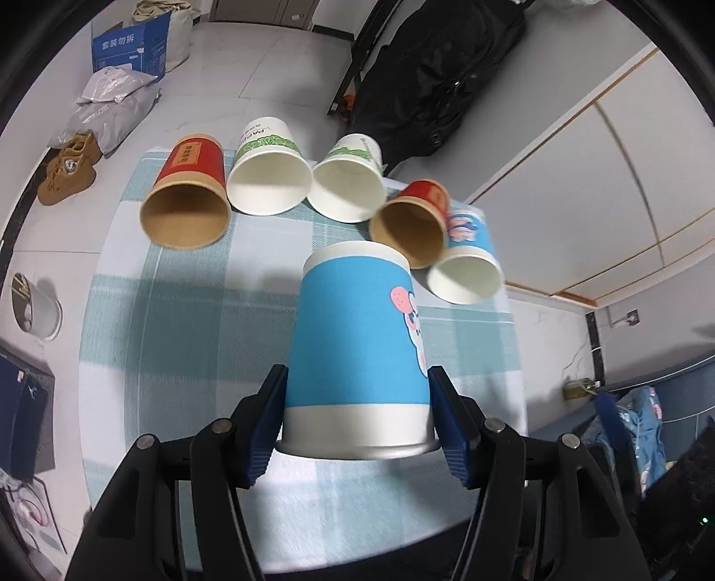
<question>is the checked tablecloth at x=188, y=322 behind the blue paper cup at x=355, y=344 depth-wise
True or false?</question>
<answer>True.</answer>
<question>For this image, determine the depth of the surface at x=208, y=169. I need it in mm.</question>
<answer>159 mm.</answer>
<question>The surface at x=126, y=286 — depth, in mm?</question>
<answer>161 mm.</answer>
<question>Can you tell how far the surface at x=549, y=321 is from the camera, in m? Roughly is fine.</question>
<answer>1.10 m.</answer>
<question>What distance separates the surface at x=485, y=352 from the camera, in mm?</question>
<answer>275 mm.</answer>
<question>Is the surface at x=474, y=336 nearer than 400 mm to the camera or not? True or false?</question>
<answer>True.</answer>
